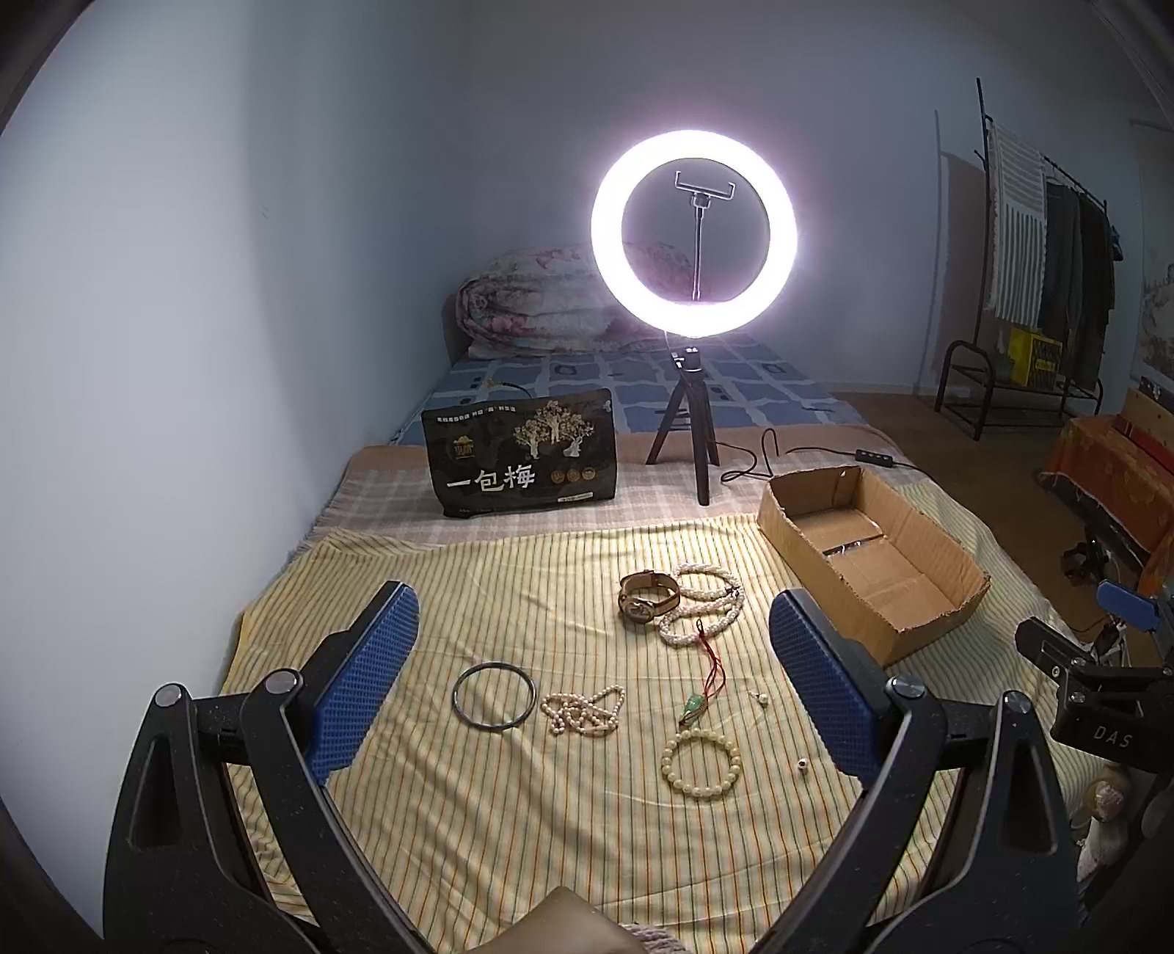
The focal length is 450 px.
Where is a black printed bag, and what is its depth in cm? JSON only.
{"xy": [522, 459], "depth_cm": 56.3}
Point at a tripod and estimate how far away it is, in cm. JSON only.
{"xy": [695, 410], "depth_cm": 58.5}
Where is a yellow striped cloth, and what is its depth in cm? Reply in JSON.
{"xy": [513, 572], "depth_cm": 47.7}
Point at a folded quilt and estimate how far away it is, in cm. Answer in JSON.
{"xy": [543, 301], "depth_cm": 123.6}
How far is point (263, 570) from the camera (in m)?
0.429
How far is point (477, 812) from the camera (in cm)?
24.5
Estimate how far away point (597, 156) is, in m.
1.397
